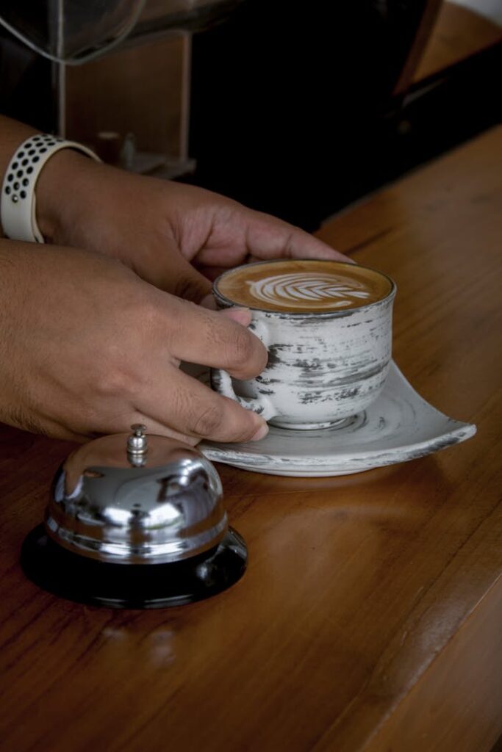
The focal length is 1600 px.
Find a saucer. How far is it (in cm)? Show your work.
Pixel: (351, 438)
Endpoints: (212, 461), (471, 425)
Size in the image = sqrt((471 - 212)^2 + (461 - 425)^2) = 261 px
Physical size: about 12.4 cm
Distance = focal length * physical size / size in the image = 1600 * 12.4 / 261 = 76.0 cm
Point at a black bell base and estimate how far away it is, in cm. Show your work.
Pixel: (131, 576)
Endpoints: (23, 570), (240, 576)
Size in the image = sqrt((240 - 23)^2 + (576 - 570)^2) = 217 px
Physical size: about 9.0 cm
Distance = focal length * physical size / size in the image = 1600 * 9.0 / 217 = 66.4 cm
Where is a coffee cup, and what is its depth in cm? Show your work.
Pixel: (311, 339)
Endpoints: (303, 259), (320, 427)
Size in the image = sqrt((320 - 303)^2 + (427 - 259)^2) = 169 px
Physical size: about 7.9 cm
Distance = focal length * physical size / size in the image = 1600 * 7.9 / 169 = 74.8 cm
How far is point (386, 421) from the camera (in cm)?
78.6
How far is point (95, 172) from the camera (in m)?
0.935
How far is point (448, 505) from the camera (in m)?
0.741
